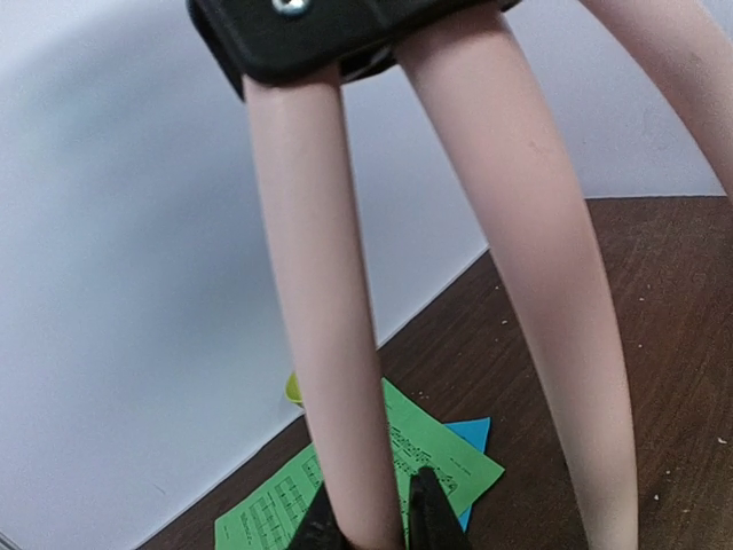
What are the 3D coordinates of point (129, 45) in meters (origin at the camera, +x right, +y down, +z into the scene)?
(-0.348, -0.340, 0.393)

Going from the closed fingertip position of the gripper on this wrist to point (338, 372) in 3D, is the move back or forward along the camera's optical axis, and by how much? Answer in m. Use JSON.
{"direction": "back", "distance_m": 0.040}

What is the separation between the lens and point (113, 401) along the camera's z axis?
42.8 centimetres

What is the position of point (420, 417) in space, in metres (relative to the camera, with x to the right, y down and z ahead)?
(0.048, 0.141, 0.396)

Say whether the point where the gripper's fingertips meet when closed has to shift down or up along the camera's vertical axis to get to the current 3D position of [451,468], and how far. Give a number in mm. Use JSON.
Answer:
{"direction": "down", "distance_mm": 112}

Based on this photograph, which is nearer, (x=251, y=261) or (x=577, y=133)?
(x=251, y=261)

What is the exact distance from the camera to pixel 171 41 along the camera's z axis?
16.54 inches

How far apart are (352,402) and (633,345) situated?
367 mm

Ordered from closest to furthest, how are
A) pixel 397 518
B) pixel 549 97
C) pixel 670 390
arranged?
pixel 397 518
pixel 670 390
pixel 549 97

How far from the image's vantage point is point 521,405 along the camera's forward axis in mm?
342

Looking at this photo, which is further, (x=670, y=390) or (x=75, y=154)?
(x=75, y=154)

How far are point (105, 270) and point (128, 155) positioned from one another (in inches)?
6.12

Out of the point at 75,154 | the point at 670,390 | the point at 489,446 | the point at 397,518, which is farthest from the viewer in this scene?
the point at 75,154

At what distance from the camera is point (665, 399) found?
250 millimetres

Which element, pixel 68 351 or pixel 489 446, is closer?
pixel 489 446

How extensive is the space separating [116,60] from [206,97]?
0.504 ft

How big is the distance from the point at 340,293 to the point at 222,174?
0.498 meters

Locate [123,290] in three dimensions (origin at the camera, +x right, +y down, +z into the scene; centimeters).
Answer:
(-33.3, 0.6, 43.1)

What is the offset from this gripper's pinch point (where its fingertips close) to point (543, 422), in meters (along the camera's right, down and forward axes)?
(0.150, 0.070, 0.218)

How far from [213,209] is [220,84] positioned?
18.2 centimetres

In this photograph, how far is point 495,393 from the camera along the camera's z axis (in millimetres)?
374

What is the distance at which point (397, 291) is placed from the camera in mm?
611

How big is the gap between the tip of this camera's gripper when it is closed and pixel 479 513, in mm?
233

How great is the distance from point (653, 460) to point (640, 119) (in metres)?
0.534

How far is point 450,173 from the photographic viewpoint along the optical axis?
0.644m

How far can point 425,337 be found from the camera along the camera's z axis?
532mm

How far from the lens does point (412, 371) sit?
48.0cm
